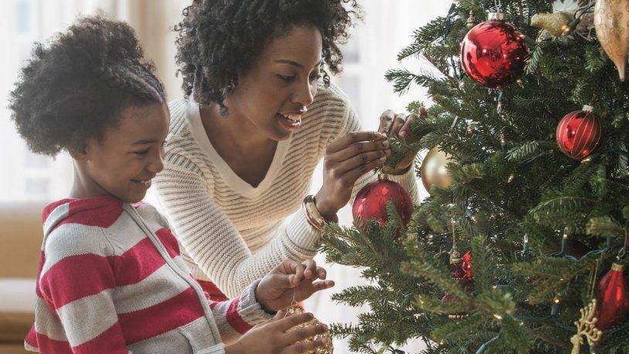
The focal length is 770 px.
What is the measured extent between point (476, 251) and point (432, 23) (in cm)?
36

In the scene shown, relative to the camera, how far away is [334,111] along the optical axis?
57.6 inches

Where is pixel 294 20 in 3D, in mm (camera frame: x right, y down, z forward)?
(-32, -254, 1246)

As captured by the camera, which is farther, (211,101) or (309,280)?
(211,101)

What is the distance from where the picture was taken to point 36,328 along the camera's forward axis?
1.01 m

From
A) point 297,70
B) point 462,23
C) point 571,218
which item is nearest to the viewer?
point 571,218

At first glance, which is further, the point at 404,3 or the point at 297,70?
the point at 404,3

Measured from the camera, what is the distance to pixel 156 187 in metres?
1.38

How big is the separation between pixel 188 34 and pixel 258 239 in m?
0.49

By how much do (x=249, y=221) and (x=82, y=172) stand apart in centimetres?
52

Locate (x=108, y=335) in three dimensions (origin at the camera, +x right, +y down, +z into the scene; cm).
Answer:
(-25, 20, 95)

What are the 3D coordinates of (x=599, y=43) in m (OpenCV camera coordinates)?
(0.30, -0.14, 0.83)

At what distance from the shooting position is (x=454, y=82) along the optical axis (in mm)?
1005

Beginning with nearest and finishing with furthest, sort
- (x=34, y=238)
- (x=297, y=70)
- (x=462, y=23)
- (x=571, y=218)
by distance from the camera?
(x=571, y=218) → (x=462, y=23) → (x=297, y=70) → (x=34, y=238)

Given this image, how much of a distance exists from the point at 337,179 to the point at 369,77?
1.77 meters

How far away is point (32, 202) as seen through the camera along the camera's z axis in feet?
9.63

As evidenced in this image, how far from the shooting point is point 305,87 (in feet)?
4.07

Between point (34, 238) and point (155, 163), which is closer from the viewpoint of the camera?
point (155, 163)

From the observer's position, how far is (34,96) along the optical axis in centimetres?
104

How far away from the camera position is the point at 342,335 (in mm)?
1079

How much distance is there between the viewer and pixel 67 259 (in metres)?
0.95

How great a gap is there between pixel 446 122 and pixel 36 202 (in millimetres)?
2312

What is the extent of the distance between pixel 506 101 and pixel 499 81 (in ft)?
0.25
